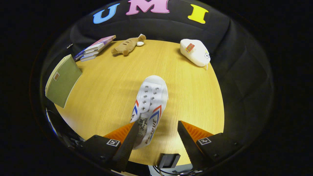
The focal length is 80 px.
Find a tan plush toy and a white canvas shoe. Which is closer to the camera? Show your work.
Tan plush toy: pixel (127, 45), depth ≈ 35.3 cm
White canvas shoe: pixel (149, 107), depth ≈ 19.2 cm
Compare the depths: 19.2 < 35.3
Answer: white canvas shoe
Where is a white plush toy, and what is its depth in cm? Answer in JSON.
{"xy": [195, 52], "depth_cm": 29.8}
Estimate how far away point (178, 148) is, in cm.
16.6
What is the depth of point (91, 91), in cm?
24.8
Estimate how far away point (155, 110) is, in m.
0.19
